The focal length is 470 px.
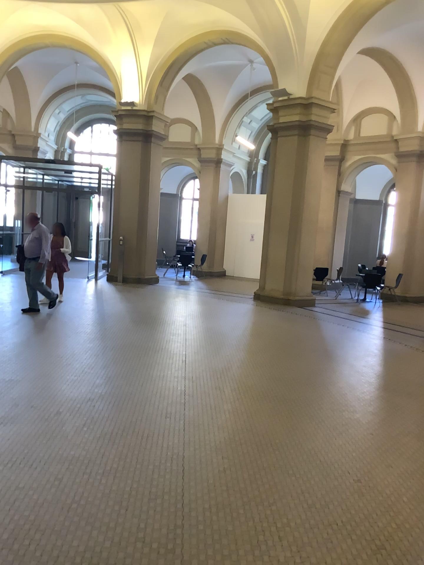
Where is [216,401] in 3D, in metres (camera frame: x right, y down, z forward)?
(0.05, 1.16, 4.36)

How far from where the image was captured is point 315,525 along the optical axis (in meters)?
2.61

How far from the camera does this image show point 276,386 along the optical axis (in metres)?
4.89

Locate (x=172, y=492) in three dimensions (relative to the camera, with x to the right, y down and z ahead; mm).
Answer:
(-235, 1305, 2838)

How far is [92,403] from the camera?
4129 mm

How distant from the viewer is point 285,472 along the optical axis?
3154mm

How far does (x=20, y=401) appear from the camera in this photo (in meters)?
4.05

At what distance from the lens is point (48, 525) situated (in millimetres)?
2455

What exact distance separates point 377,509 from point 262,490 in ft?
2.25

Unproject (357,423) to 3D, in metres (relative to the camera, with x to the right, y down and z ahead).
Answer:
(1.27, 1.28, 4.08)

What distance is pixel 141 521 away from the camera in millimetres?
2543

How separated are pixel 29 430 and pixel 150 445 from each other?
3.07 ft

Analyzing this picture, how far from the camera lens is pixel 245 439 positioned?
3615 millimetres

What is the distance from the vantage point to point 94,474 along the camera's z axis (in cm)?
297
